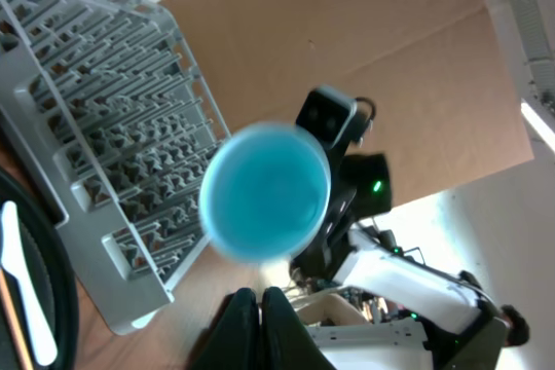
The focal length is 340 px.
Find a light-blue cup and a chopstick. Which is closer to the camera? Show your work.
Light-blue cup: at (265, 186), depth ≈ 22.5 cm
Chopstick: at (14, 334), depth ≈ 31.9 cm
Comparison: 22.5 < 31.9
Closer to the camera: light-blue cup
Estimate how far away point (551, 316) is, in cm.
341.2
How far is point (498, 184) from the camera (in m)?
3.282
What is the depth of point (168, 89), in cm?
75.6
